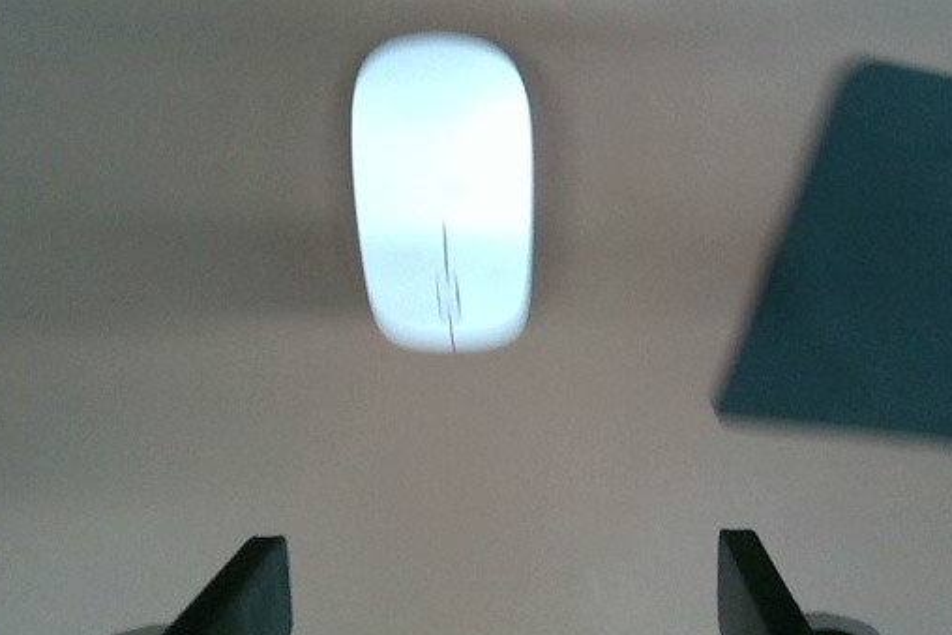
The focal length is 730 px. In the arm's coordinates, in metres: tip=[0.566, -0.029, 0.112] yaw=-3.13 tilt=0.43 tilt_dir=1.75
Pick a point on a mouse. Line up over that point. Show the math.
Mouse: at (445, 190)
Where the gripper would land: (498, 283)
Error right in the picture ≈ -0.017 m
Error up in the picture ≈ 0.037 m
Picture right, in the arm's axes = (cos(yaw), sin(yaw)) = (cos(-3.13), sin(-3.13)) = (-1.000, -0.012)
Picture up, in the arm's axes = (-sin(yaw), cos(yaw)) = (0.012, -1.000)
Move = error right × picture right + error up × picture up = -0.017 × (-1.000, -0.012) + 0.037 × (0.012, -1.000) = (0.017, -0.037) m
Target = tip + move = (0.566, -0.029) + (0.017, -0.037) = (0.583, -0.066) m
Length of the move = √(0.017² + (-0.037)²) = 0.041 m
Lined up before the move (within 0.02 m)? 0.041 ≥ 0.02, so no
